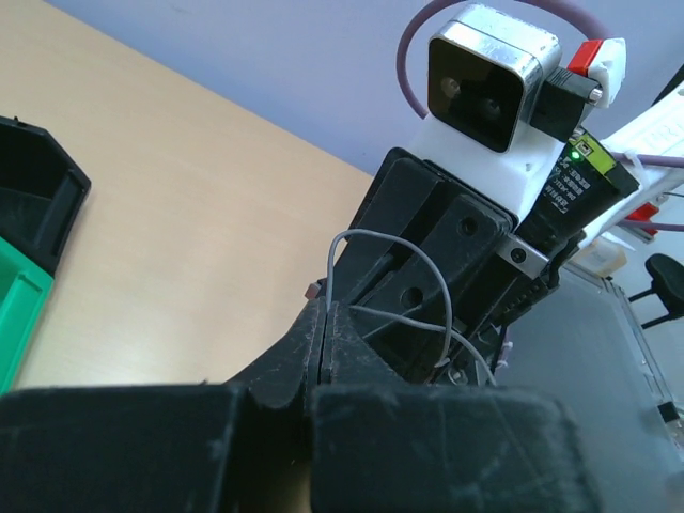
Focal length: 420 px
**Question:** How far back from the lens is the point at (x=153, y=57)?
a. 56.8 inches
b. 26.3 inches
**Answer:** b

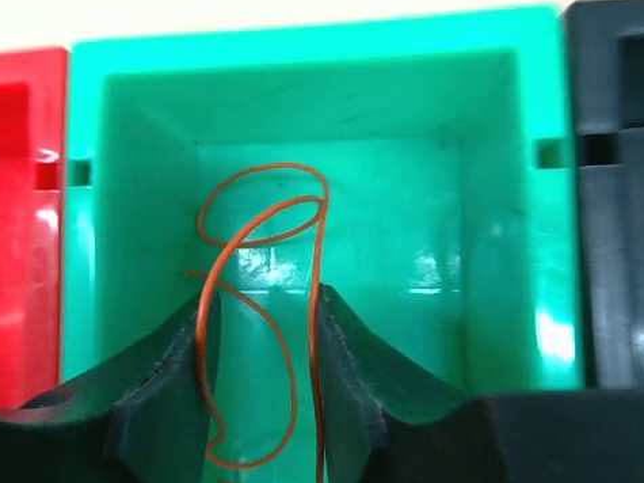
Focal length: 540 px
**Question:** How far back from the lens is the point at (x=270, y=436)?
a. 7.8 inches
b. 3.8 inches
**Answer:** a

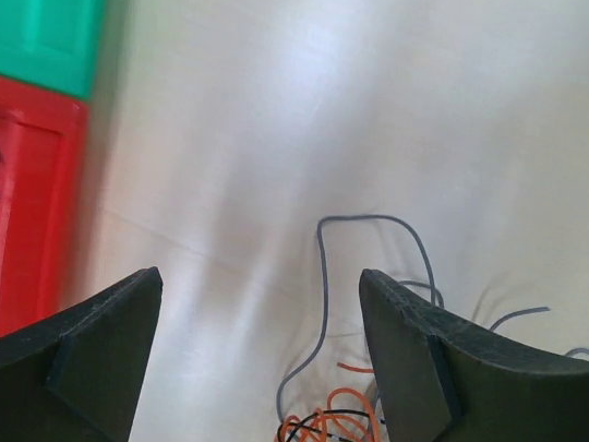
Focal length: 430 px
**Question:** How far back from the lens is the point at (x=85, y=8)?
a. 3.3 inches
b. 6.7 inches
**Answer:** b

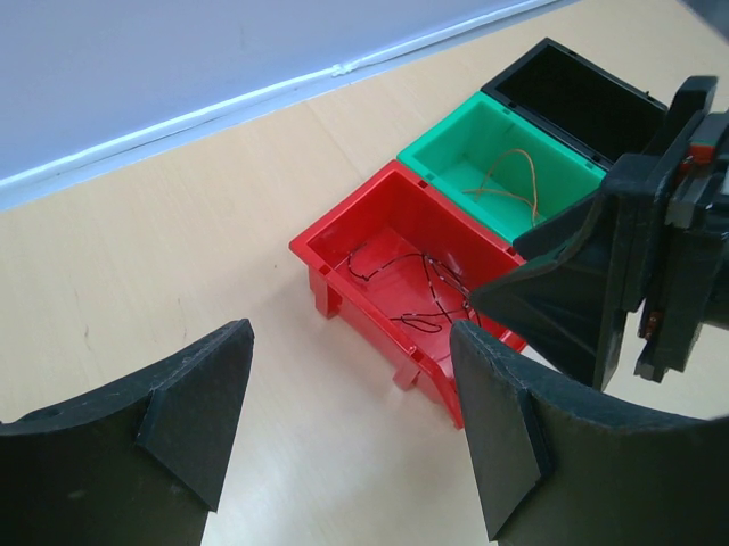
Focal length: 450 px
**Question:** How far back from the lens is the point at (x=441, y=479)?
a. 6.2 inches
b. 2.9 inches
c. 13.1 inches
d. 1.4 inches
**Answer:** c

